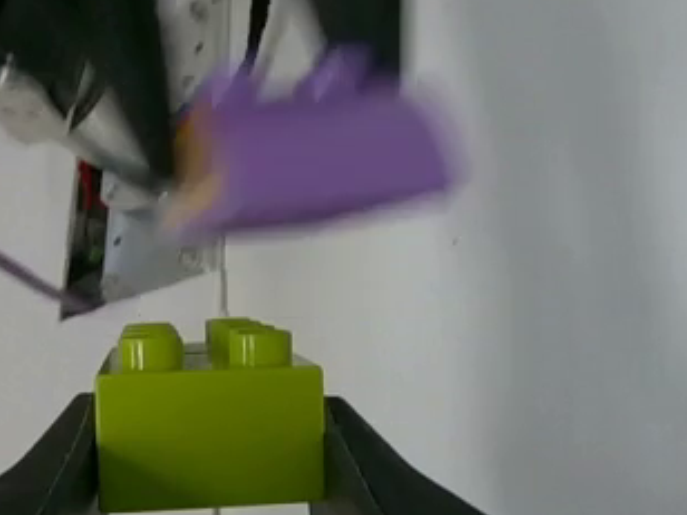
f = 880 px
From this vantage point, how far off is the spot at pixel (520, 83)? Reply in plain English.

The z-distance from the camera to the spot at pixel (520, 83) is 42.5 cm.

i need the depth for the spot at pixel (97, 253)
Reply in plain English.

From where the picture was taken, the spot at pixel (97, 253) is about 53.1 cm away.

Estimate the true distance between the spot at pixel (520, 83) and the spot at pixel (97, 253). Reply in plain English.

The Euclidean distance from the spot at pixel (520, 83) to the spot at pixel (97, 253) measures 26.8 cm.

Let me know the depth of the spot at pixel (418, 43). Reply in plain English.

The scene depth at the spot at pixel (418, 43) is 46.9 cm.

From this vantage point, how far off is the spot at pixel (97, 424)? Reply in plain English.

The depth of the spot at pixel (97, 424) is 12.0 cm.

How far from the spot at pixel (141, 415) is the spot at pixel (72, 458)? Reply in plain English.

The 3D distance between the spot at pixel (72, 458) and the spot at pixel (141, 415) comes to 1.2 cm.

